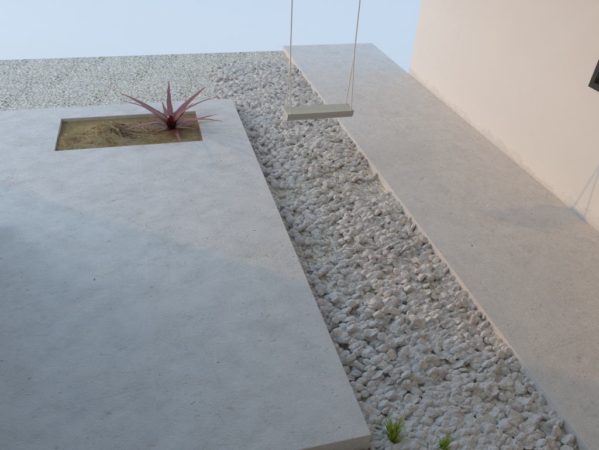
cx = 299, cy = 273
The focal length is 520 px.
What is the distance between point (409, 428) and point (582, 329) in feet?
3.61

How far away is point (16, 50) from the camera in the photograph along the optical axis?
7.43m

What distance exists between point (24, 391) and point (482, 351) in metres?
1.98

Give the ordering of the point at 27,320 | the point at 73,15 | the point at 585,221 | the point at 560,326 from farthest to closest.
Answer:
the point at 73,15, the point at 585,221, the point at 560,326, the point at 27,320

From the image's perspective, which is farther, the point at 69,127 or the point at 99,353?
the point at 69,127

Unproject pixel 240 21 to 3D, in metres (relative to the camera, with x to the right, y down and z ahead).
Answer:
(-1.04, -4.45, 9.13)

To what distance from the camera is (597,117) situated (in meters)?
3.09

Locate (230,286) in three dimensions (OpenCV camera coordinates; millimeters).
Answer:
(-341, 61, 2559)

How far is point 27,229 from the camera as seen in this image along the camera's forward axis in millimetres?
2844

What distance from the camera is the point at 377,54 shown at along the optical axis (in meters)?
5.76

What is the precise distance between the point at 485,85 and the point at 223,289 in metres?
2.88

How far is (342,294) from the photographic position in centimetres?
266

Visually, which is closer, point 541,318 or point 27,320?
point 27,320

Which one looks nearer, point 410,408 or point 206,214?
point 410,408

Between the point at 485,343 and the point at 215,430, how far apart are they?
1.36m

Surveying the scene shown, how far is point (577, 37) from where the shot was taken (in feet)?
10.4

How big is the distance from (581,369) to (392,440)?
38.2 inches

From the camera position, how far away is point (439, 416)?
214 cm

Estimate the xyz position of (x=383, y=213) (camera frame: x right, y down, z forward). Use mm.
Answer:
(536, -384, 3296)

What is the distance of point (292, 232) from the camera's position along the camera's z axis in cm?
309

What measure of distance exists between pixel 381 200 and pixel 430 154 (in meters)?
0.75

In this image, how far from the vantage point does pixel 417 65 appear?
5.10m

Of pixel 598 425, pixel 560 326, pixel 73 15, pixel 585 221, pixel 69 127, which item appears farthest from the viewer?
pixel 73 15
